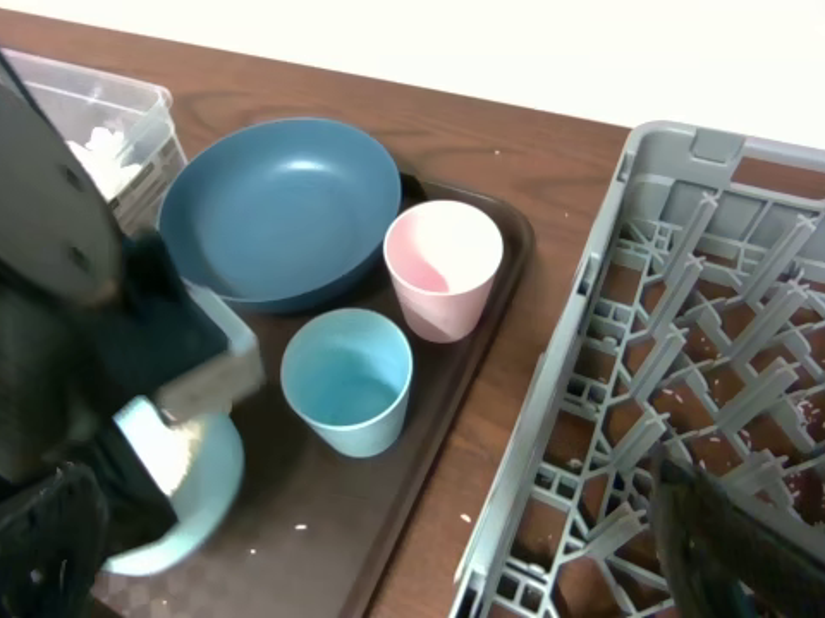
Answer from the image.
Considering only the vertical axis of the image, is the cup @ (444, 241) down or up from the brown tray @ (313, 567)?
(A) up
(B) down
A
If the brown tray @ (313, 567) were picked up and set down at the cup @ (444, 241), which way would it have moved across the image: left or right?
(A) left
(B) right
B
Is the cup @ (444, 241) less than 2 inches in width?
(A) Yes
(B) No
B
